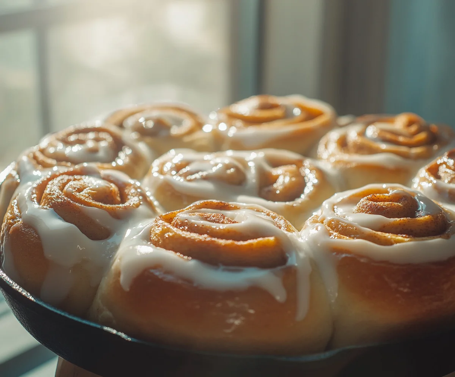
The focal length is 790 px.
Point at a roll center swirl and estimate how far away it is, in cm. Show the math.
Pixel: (222, 235)
Endpoints: (151, 228), (284, 246)
Size in pixels = sqrt((284 - 151)**2 + (246 - 228)**2) = 134 px
True size ~ 5.3 cm
Depth = focal length * true size / size in pixels = 790 * 5.3 / 134 = 31.2 cm
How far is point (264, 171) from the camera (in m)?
0.392
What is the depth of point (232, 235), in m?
0.313
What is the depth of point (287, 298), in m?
0.300
